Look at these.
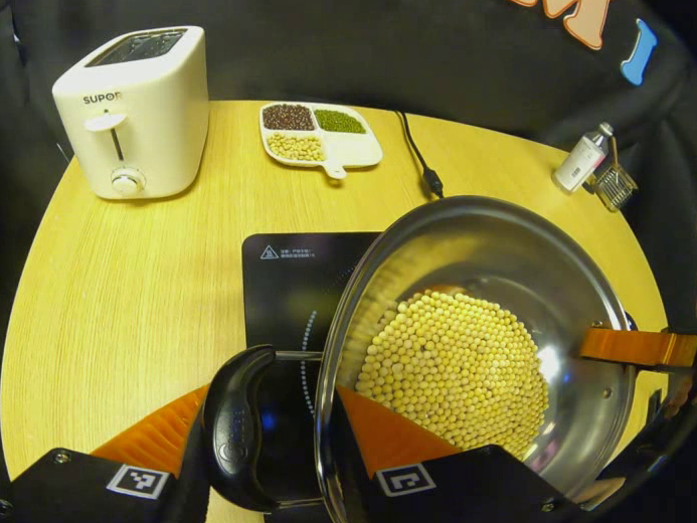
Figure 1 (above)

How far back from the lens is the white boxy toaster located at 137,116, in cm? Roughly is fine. 20 cm
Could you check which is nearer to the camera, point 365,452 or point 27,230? Point 365,452
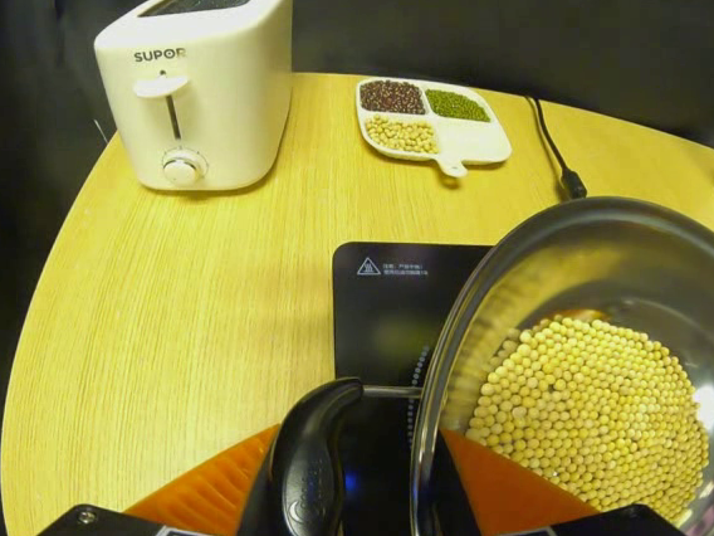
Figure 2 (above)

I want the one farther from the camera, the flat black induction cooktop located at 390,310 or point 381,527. The flat black induction cooktop located at 390,310
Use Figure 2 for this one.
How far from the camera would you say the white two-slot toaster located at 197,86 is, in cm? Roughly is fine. 22 cm
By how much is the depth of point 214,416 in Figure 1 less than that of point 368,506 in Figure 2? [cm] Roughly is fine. 6 cm
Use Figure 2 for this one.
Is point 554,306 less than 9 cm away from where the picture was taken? No
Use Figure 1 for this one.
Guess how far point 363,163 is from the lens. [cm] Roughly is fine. 39 cm
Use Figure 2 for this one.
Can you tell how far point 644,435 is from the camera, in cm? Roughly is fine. 17 cm
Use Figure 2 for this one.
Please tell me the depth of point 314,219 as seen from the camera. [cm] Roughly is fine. 31 cm
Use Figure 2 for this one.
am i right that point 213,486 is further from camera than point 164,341 No
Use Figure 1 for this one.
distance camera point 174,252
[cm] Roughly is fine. 26 cm
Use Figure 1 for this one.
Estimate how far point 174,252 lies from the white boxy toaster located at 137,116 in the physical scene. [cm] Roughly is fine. 15 cm
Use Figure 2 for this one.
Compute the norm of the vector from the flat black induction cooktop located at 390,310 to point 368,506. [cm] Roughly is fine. 12 cm
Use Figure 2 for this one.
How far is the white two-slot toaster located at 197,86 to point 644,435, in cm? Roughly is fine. 37 cm
